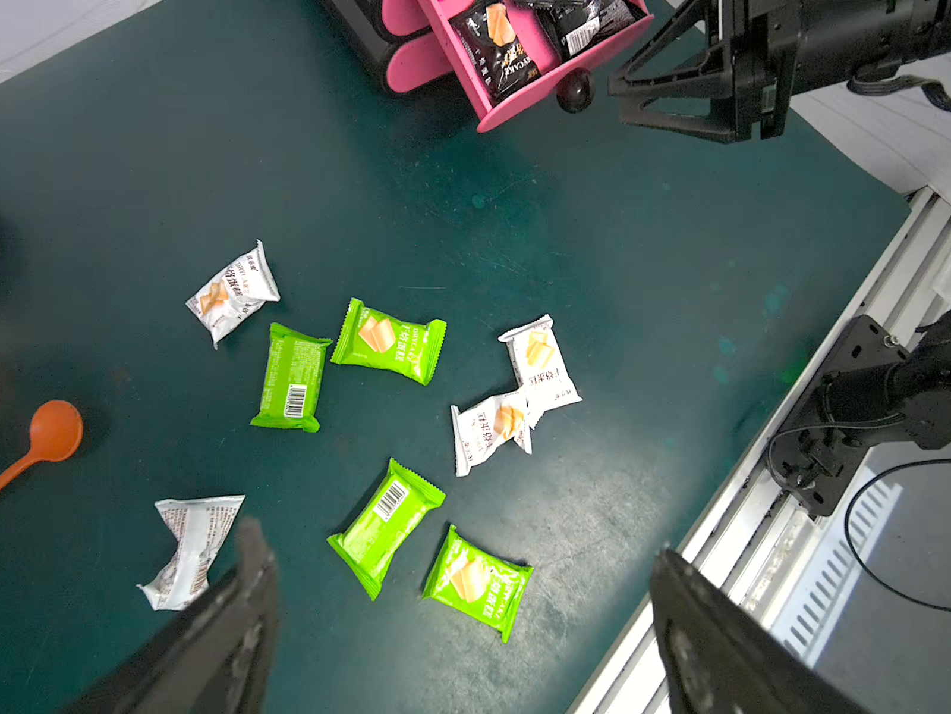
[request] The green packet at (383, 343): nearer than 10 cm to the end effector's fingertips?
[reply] no
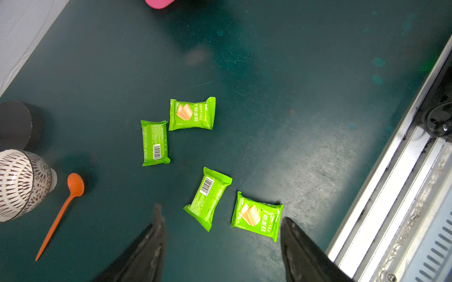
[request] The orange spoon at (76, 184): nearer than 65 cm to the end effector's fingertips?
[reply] yes
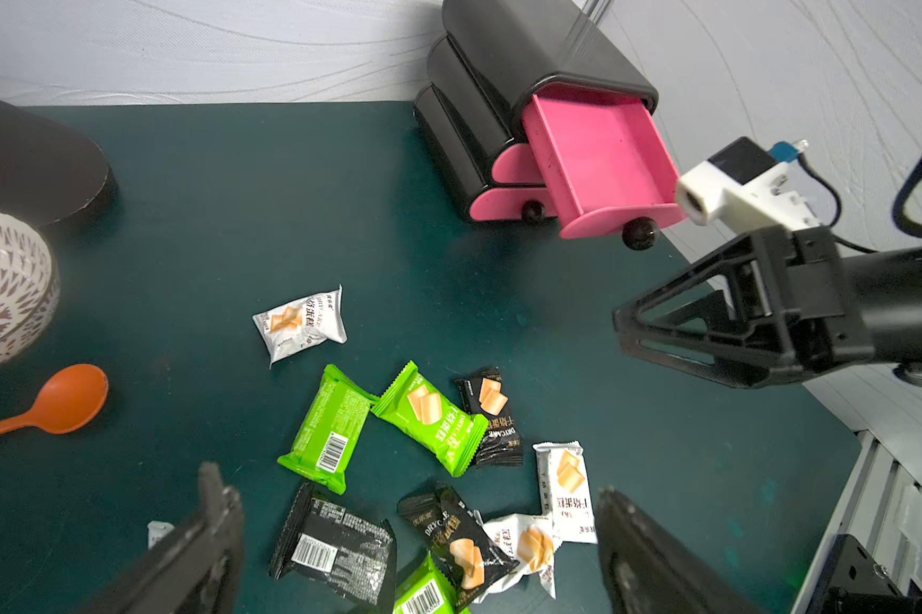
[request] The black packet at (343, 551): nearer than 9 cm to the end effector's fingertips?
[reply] no
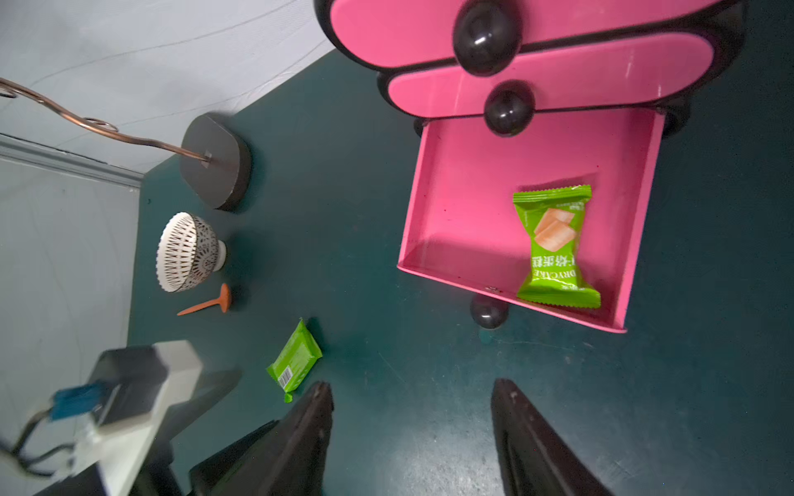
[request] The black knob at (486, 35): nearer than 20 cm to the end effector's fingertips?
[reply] yes
